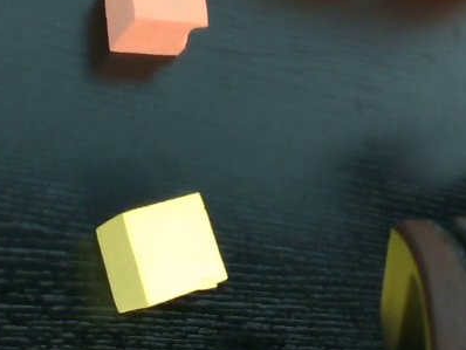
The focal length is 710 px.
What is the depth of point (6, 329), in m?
0.282
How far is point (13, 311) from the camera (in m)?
0.286
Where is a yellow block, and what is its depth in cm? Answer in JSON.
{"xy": [160, 249], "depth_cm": 28.5}
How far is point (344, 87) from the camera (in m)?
0.400
